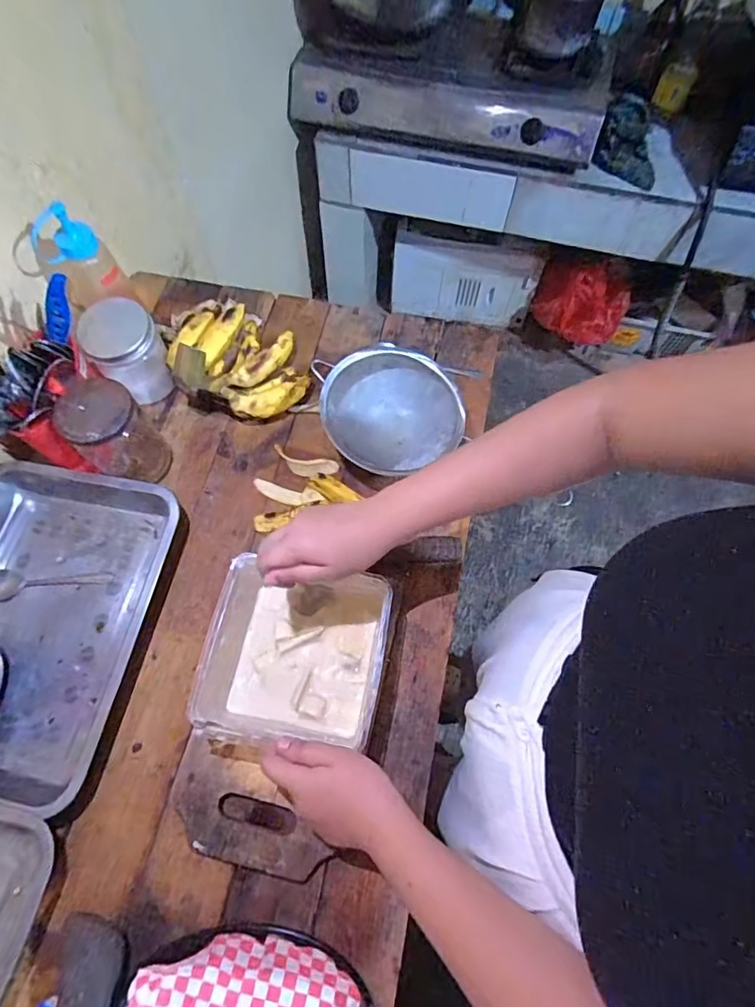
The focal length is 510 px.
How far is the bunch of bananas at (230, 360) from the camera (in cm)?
68.5
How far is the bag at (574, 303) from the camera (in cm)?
153.7
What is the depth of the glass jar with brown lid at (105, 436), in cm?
60.1
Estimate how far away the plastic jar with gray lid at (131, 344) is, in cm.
66.6
